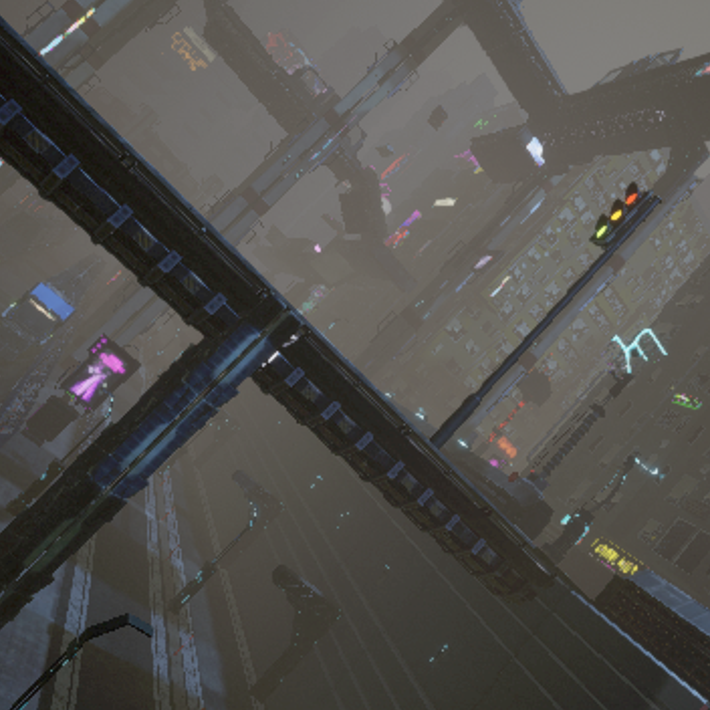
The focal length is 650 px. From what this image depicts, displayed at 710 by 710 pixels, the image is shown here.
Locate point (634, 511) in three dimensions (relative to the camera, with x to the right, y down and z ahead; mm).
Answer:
(15484, 8670, 33321)

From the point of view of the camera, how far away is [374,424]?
698 inches

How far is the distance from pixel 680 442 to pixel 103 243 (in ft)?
100

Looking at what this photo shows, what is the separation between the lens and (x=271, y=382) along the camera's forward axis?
1713 cm

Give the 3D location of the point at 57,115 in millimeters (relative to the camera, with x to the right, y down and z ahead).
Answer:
(-5845, -4780, 14448)

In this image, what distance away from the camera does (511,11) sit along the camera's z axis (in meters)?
49.0

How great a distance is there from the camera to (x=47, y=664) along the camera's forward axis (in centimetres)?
2000

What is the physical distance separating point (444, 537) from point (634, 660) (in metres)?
6.41

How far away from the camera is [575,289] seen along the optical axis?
18.8m

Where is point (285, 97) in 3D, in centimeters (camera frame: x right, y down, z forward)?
(-593, -2389, 6352)

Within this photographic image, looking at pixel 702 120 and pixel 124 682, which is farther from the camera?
pixel 702 120

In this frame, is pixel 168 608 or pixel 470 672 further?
pixel 168 608

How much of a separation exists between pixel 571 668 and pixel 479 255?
44.6 meters

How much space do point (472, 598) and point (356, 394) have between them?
10469 mm

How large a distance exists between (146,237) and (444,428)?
29.6 ft

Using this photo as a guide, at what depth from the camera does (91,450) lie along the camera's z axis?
1838 cm

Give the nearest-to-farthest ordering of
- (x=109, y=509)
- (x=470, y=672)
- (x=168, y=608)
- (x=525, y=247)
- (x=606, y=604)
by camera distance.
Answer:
(x=109, y=509)
(x=606, y=604)
(x=470, y=672)
(x=168, y=608)
(x=525, y=247)

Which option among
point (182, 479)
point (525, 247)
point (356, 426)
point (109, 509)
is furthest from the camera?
point (525, 247)

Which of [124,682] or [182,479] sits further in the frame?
[182,479]

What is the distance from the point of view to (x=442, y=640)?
74.5 feet

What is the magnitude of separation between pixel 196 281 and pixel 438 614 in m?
15.5

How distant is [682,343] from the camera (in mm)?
39914

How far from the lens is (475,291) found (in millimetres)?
71490
